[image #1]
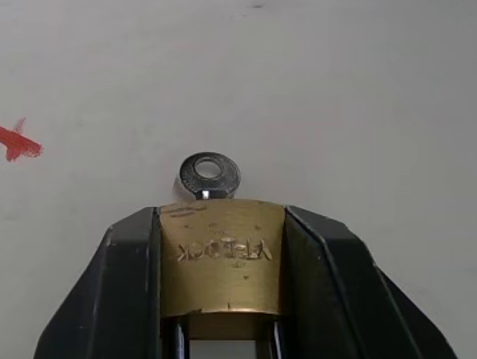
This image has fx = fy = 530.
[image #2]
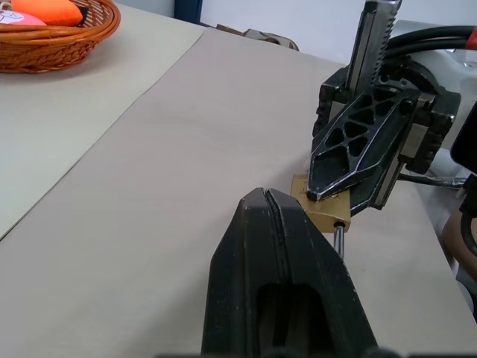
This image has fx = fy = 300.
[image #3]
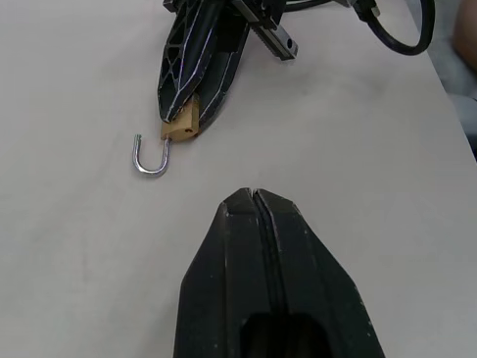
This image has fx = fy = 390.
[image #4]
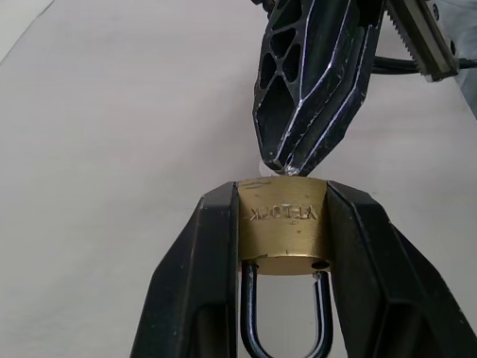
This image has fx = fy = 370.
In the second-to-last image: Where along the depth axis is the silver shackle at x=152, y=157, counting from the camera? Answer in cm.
Roughly 18.6 centimetres.
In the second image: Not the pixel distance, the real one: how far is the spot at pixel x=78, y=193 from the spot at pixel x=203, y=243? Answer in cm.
Somewhere around 11.2 centimetres.
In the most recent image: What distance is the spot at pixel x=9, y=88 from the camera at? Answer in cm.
26.9 centimetres from the camera.
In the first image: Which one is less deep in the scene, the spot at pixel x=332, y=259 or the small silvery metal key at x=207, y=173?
The spot at pixel x=332, y=259 is nearer the lens.
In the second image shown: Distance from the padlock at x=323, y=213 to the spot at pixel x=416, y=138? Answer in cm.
It's about 6.8 centimetres.
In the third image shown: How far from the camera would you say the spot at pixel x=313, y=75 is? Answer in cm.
22.2 centimetres, roughly.
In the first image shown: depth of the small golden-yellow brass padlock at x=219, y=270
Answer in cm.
Roughly 9.3 centimetres.
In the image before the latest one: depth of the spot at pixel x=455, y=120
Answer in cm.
The depth is 21.7 centimetres.
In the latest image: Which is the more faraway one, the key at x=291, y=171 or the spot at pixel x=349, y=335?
The key at x=291, y=171 is the farther one.
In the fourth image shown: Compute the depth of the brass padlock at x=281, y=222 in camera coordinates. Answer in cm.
8.6 centimetres, roughly.
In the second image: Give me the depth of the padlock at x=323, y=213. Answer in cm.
Around 9.9 centimetres.
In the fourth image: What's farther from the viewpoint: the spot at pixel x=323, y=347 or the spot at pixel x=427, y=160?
Farther: the spot at pixel x=427, y=160
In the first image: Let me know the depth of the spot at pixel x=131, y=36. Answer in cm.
About 13.5 centimetres from the camera.
